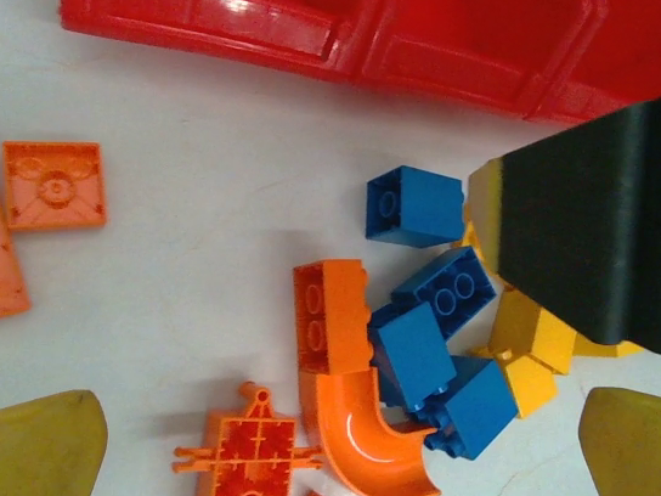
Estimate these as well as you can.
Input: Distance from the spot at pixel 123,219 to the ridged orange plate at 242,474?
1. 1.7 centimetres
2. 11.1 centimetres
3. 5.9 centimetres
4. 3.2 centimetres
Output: 2. 11.1 centimetres
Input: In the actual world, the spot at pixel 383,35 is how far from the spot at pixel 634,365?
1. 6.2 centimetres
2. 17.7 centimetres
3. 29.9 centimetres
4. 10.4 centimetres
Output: 3. 29.9 centimetres
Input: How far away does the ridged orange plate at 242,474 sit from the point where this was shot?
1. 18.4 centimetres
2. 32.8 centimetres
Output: 1. 18.4 centimetres
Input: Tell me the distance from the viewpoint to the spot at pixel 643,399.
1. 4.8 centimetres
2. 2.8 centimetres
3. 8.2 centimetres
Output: 3. 8.2 centimetres
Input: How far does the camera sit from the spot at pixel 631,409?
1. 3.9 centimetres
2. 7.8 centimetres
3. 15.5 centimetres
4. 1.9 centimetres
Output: 2. 7.8 centimetres
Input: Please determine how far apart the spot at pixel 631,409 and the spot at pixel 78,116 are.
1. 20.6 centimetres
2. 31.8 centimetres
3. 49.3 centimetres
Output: 1. 20.6 centimetres
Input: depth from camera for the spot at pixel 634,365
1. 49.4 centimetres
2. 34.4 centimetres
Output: 2. 34.4 centimetres
